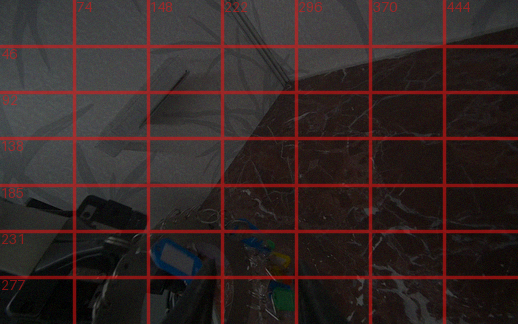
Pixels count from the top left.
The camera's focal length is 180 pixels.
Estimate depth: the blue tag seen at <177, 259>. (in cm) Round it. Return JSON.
{"estimate_cm": 13}
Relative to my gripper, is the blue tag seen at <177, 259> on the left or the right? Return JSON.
{"estimate": "left"}
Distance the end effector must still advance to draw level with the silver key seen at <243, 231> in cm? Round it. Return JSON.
{"estimate_cm": 5}
